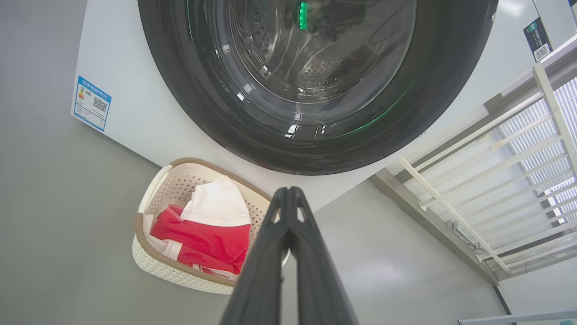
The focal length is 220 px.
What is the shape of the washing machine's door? Round
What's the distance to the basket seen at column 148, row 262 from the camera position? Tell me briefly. Its depth is about 15.3 inches.
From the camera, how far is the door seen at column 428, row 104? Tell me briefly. The door seen at column 428, row 104 sits about 14.2 inches away.
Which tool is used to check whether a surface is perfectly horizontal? A spirit level
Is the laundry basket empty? No, there is fabric inside the basket.
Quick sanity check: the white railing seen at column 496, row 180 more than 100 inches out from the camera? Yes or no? no
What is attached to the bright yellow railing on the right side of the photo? The railing on the right is white, not yellow, and nothing is clearly attached to it.
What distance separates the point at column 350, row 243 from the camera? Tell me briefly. 40.7 inches, roughly.
